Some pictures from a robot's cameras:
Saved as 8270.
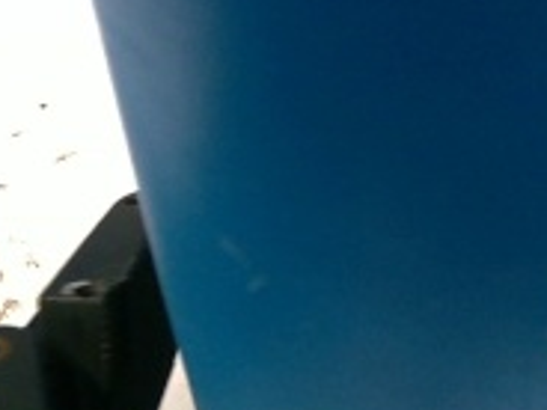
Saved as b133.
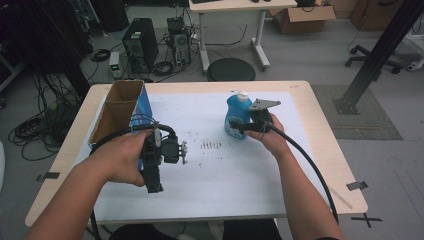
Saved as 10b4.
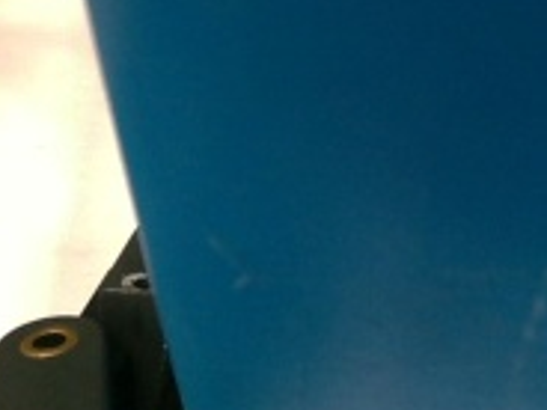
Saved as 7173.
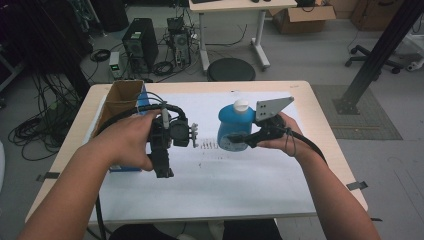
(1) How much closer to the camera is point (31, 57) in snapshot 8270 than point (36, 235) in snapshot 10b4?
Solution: 5.2 cm.
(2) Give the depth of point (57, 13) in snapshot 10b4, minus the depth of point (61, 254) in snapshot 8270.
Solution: 26.1 cm.
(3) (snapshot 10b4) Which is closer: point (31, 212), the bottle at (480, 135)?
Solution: The bottle at (480, 135).
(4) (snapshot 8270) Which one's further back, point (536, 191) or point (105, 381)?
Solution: Point (105, 381).
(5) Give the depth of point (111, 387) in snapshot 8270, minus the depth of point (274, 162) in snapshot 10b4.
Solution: 3.4 cm.
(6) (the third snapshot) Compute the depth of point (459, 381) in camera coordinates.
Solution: ~5.4 cm.
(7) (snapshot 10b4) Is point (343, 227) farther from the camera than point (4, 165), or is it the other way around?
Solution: Point (4, 165).
